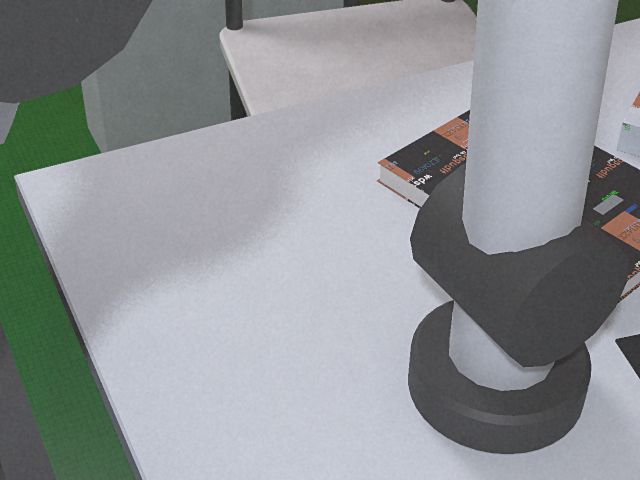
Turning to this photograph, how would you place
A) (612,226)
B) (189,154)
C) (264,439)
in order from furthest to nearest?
(189,154) → (612,226) → (264,439)

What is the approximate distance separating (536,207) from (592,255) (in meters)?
0.047

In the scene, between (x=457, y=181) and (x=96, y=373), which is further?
(x=96, y=373)

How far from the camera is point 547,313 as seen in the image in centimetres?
61.2

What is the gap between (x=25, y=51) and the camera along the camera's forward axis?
0.332 meters

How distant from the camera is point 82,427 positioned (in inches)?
70.73

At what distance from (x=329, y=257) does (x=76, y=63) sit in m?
0.488

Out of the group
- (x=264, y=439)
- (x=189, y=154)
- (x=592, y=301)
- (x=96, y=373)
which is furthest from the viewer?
(x=189, y=154)

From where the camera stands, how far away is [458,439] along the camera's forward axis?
2.239ft

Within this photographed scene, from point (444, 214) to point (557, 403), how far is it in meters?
0.137

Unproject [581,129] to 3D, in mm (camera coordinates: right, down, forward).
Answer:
(130, -55, 554)

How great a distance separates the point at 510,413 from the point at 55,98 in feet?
6.665

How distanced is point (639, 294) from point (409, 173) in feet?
0.645

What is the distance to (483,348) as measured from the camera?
65.9cm

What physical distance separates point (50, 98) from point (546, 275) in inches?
82.27

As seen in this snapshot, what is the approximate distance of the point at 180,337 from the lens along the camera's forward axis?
29.79 inches

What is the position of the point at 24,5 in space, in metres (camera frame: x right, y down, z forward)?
(-0.086, -0.068, 0.324)

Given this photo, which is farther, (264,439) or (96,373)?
(96,373)

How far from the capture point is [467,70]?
1017 mm

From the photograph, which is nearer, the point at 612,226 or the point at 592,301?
the point at 592,301

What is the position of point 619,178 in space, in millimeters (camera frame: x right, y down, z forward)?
(233, -48, 865)

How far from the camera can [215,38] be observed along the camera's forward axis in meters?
2.234

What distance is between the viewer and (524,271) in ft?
1.954
